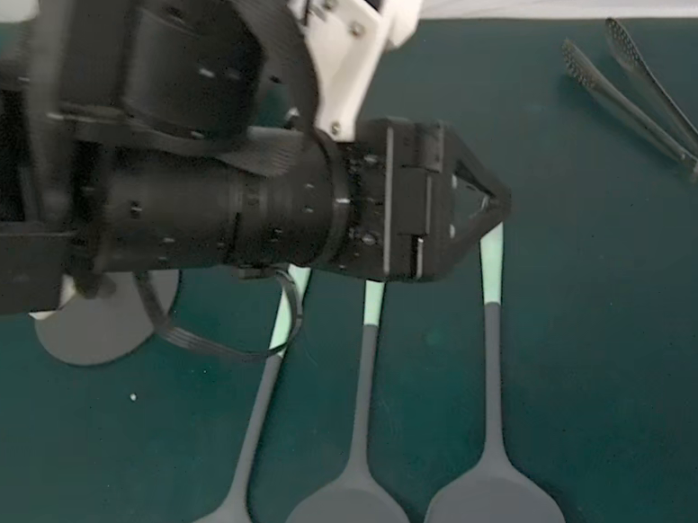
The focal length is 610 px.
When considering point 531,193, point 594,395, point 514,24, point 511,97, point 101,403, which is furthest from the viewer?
point 514,24

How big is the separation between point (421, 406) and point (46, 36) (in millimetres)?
369

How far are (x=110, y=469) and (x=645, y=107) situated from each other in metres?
0.57

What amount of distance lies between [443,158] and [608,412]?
27.5 centimetres

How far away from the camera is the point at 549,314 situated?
0.49 meters

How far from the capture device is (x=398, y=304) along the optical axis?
517 mm

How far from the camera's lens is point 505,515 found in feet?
1.35

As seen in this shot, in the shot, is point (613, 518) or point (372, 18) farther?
point (613, 518)

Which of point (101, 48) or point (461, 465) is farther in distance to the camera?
point (461, 465)

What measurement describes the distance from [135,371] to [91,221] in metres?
0.34

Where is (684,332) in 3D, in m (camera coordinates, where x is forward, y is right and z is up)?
(0.471, 0.258, -0.051)

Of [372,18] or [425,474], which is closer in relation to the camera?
[372,18]

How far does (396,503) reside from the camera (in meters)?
0.42

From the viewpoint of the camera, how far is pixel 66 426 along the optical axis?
19.72 inches

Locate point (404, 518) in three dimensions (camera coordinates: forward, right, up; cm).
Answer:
(41.2, 3.8, -16.3)

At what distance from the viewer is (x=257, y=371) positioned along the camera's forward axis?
504 mm

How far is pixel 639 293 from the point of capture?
0.49 metres

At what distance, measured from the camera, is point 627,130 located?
58.0 cm

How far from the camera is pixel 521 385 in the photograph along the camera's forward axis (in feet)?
1.53

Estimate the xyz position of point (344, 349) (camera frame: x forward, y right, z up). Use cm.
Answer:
(50.3, -0.2, -6.8)

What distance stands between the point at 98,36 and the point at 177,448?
37.1 cm

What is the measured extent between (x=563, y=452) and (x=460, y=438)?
7.2cm

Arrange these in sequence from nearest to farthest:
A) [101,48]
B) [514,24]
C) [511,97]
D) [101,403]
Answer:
[101,48] < [101,403] < [511,97] < [514,24]
